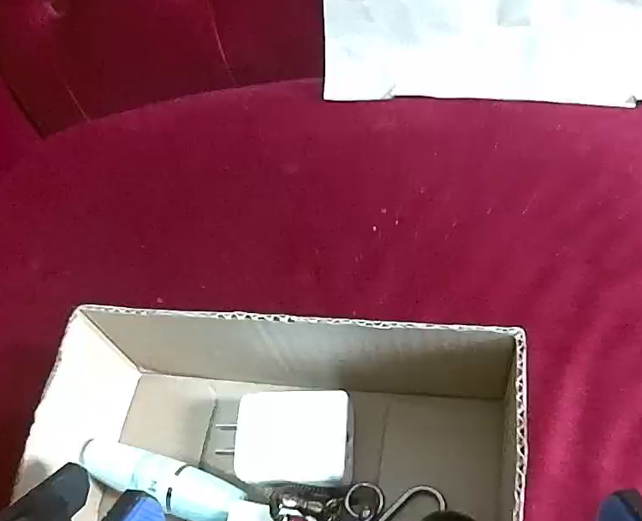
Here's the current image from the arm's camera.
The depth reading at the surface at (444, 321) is 0.26 m.
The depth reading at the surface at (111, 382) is 0.26 m.
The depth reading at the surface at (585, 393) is 0.22 m.
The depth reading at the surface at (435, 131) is 0.35 m.
